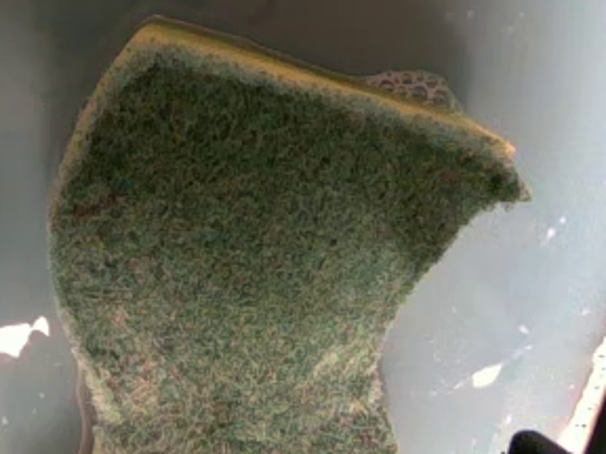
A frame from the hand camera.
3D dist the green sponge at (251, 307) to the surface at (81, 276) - 2.8 cm.
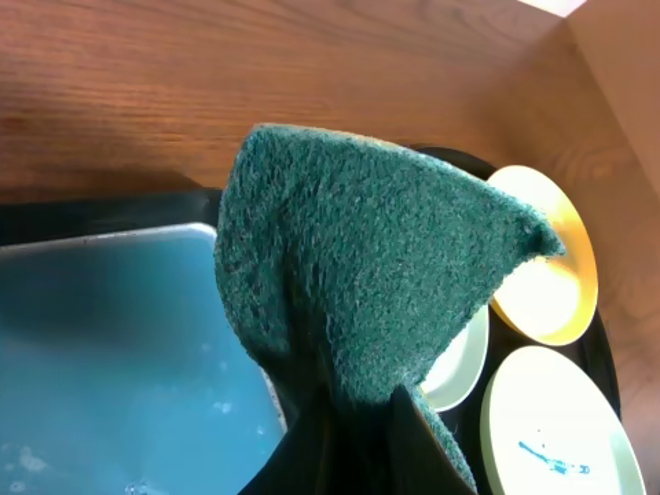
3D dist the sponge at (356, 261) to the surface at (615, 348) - 56.6 cm.
